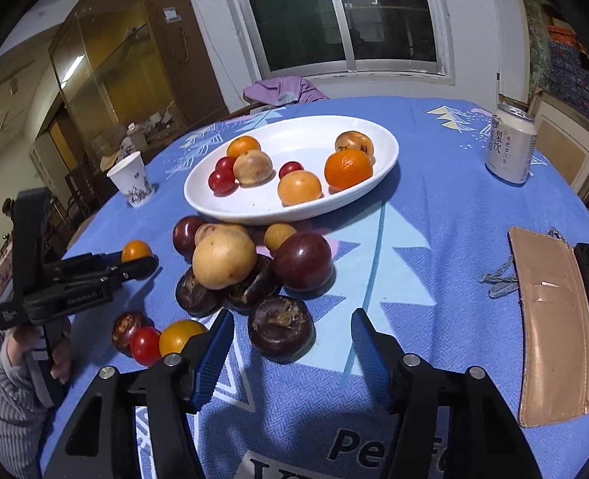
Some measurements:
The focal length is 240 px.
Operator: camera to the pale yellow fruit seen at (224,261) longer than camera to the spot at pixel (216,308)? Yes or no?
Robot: No
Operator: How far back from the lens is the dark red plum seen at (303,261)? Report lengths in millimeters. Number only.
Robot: 146
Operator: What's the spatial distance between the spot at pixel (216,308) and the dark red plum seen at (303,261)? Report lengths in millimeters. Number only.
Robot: 80
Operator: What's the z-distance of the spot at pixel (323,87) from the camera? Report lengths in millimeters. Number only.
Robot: 1155
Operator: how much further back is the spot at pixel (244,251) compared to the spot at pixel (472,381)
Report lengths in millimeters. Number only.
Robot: 94
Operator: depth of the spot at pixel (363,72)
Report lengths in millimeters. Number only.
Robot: 1064
